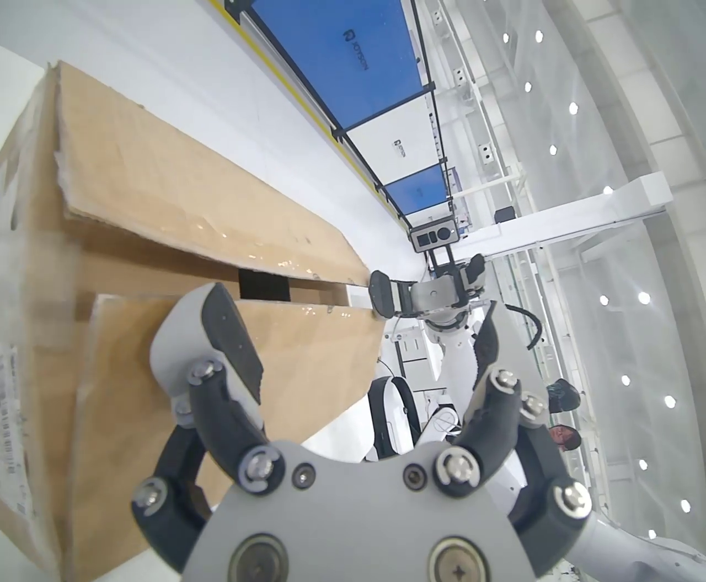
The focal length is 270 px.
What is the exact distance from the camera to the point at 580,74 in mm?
6008

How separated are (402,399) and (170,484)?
2.18 meters

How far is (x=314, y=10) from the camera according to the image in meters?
1.79

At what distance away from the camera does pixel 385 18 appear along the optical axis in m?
1.92

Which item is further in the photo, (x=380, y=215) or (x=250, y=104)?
(x=380, y=215)

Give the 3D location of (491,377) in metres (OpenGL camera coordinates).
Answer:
(0.038, -0.025, -0.075)

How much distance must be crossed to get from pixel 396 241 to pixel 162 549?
16.619ft

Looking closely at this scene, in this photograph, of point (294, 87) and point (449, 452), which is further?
point (294, 87)

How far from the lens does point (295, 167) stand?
2058 millimetres

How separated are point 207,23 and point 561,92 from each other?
29.842 feet

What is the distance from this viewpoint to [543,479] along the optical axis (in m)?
0.06

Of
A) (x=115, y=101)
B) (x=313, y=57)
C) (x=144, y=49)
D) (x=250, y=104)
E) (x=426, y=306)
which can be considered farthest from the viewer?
(x=313, y=57)

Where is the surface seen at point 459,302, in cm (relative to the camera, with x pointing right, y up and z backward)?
(11.9, -1.3, -31.2)

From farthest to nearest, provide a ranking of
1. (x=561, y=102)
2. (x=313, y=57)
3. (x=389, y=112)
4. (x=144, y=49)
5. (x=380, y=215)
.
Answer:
(x=561, y=102), (x=380, y=215), (x=389, y=112), (x=313, y=57), (x=144, y=49)

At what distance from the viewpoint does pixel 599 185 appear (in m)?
6.19

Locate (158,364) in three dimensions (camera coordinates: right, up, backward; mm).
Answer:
(-59, -22, -75)

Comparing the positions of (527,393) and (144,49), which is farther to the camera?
(144,49)

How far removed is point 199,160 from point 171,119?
1.34m

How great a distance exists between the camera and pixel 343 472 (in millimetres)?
61

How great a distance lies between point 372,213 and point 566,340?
6649 millimetres

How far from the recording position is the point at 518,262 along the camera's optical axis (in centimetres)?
773.2

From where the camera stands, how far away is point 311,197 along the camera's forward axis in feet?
7.25
